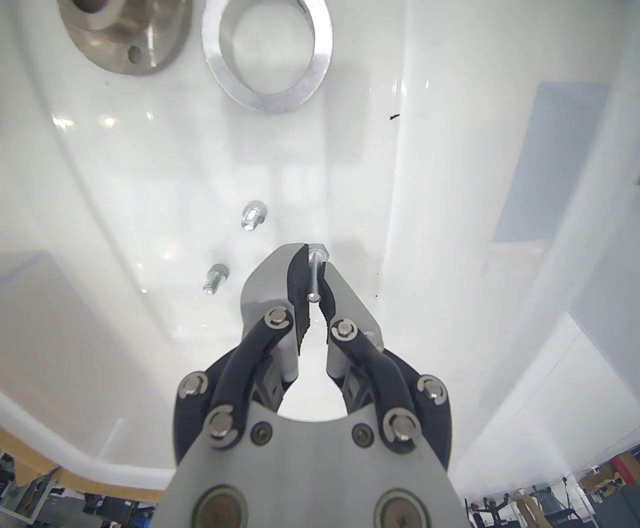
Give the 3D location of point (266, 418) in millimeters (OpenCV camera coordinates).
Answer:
(-12, 40, 62)

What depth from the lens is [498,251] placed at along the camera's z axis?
0.155 meters

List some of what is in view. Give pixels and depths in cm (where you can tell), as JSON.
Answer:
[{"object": "flange", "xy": [125, 35], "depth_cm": 8.3}, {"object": "ring", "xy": [266, 50]}, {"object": "white tray", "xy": [450, 200], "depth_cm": 13.5}, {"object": "short bolt", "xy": [253, 214], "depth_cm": 13.4}, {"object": "slim screw", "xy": [314, 279], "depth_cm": 13.1}]

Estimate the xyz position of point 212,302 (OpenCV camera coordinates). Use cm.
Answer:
(-7.5, 2.6, 17.9)

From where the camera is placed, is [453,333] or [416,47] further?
[453,333]

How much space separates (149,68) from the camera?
0.098 meters

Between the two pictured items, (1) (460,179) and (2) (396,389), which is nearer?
(2) (396,389)

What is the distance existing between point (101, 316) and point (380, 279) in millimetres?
223

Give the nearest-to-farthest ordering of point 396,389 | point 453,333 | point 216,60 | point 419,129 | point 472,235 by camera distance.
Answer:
point 396,389 < point 216,60 < point 419,129 < point 472,235 < point 453,333

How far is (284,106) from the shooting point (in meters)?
0.099

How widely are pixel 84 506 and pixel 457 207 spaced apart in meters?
4.323

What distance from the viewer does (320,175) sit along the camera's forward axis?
129 mm

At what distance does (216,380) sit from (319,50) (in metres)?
0.125

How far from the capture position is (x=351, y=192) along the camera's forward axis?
0.134 metres

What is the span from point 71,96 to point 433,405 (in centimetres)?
20.3

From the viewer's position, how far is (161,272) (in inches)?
6.46

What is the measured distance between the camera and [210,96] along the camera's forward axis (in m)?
0.108

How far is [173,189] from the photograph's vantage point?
13.3cm
